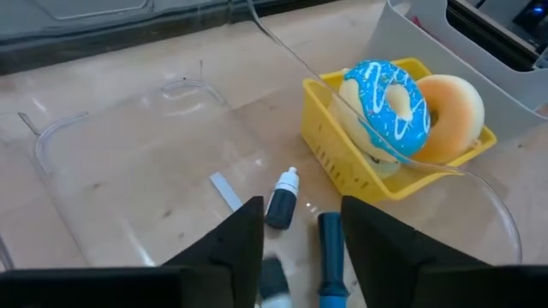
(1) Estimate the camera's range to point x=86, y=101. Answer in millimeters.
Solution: 222 mm.
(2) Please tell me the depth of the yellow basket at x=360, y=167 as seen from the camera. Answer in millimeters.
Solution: 190 mm.
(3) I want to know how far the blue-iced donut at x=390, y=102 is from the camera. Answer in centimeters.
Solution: 20.9 cm.
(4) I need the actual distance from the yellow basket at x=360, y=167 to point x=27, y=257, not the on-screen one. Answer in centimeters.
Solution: 20.7 cm.
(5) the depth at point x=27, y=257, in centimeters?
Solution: 15.6 cm.
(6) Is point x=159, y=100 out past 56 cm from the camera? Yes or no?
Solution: No.
